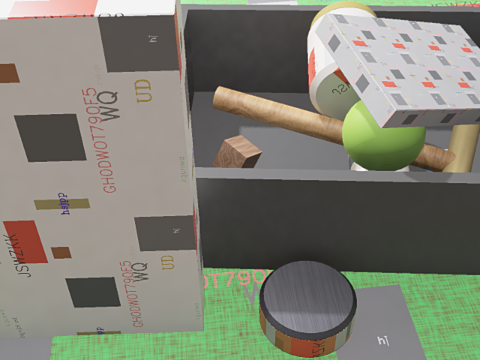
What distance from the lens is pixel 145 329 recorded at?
0.582 meters

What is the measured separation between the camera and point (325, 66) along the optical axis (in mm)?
646

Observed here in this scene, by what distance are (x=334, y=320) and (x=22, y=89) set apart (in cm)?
31.2

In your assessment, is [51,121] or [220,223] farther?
[220,223]

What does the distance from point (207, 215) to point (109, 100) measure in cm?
20.2

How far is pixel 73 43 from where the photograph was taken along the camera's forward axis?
38.3 cm

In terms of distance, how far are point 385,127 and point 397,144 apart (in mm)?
41

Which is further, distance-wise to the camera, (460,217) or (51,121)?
(460,217)

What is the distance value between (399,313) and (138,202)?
0.272 metres

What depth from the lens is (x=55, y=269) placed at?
52.2 centimetres

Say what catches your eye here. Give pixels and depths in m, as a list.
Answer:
- box [406, 69]: 0.594 m

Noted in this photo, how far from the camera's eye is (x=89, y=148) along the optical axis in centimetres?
43.8

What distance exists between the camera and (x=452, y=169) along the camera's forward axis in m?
0.644

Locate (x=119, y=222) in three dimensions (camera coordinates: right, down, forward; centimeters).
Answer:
(-8.9, 3.1, 48.7)

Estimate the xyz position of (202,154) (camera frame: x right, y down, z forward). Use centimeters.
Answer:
(-4.3, -2.9, 75.8)

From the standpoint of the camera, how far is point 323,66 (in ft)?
2.125

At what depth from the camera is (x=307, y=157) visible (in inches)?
29.60
